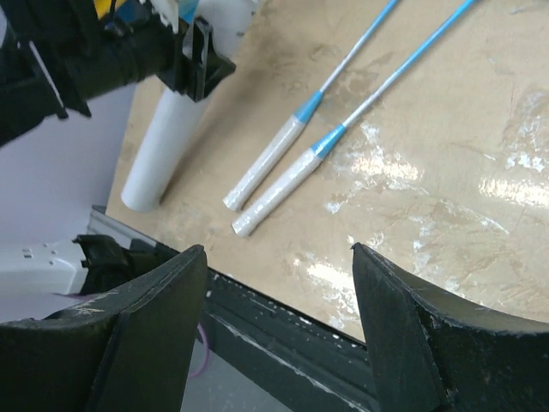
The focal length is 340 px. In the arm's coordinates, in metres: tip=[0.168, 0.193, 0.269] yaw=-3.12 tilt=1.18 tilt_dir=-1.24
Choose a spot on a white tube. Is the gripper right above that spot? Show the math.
White tube: pixel (304, 166)
Spot straight below the gripper: (425, 267)
Gap right in the picture ≈ -0.130 m
Gap up in the picture ≈ 0.129 m
Picture right, in the arm's axes = (cos(yaw), sin(yaw)) = (cos(-3.12), sin(-3.12)) = (-1.000, -0.022)
Picture up, in the arm's axes = (-sin(yaw), cos(yaw)) = (0.022, -1.000)
Move = gap right · picture right + gap up · picture up = -0.130 · (-1.000, -0.022) + 0.129 · (0.022, -1.000) = (0.133, -0.126) m
Target = tip + move = (0.168, 0.193) + (0.133, -0.126) = (0.301, 0.067) m
Distance to move = √(0.133² + (-0.126)²) = 0.183 m
Lined up (within 0.02 m)? 0.183 ≥ 0.02, so no
